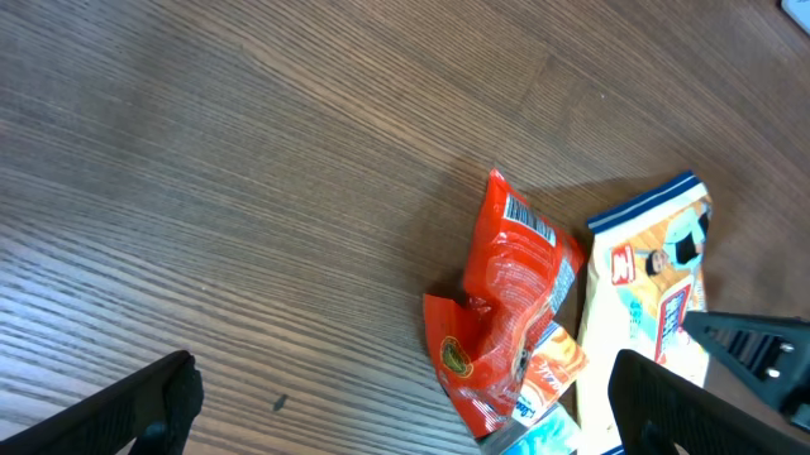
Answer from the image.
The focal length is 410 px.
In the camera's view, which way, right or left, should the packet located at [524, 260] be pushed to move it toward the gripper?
left
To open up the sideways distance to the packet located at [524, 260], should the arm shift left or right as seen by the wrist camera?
left
